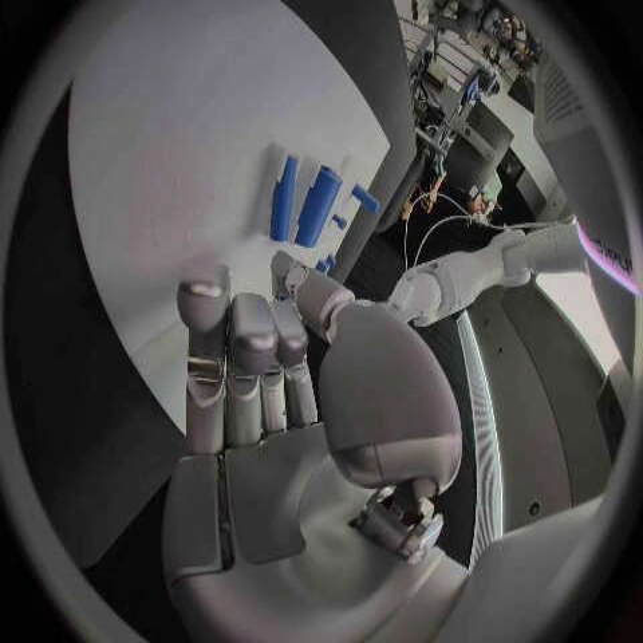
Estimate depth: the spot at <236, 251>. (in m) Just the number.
0.132
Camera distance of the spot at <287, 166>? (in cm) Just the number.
10.3
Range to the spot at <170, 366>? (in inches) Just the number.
5.1
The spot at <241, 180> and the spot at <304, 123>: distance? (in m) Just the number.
0.059
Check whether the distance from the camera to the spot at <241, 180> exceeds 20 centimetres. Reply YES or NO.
NO
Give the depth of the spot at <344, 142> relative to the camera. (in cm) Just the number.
15.2
